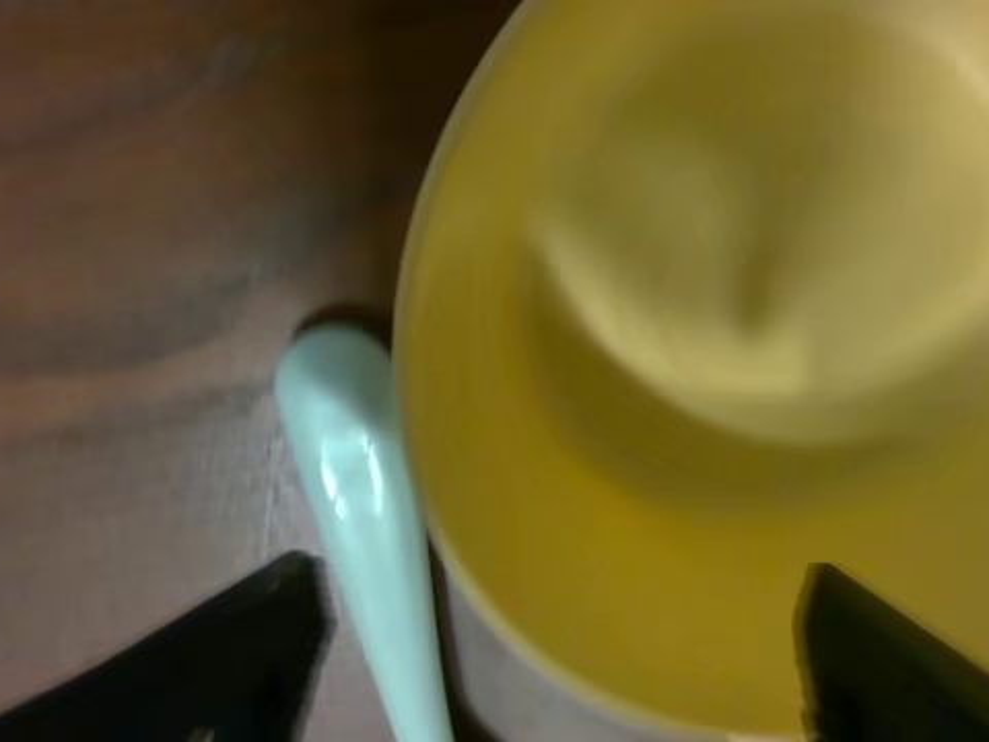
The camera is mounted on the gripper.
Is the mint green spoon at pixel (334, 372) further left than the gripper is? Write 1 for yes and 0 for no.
1
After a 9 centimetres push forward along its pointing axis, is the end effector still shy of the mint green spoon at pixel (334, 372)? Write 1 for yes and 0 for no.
0
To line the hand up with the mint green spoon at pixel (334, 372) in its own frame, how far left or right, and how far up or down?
left: 3.9 centimetres / up: 2.1 centimetres
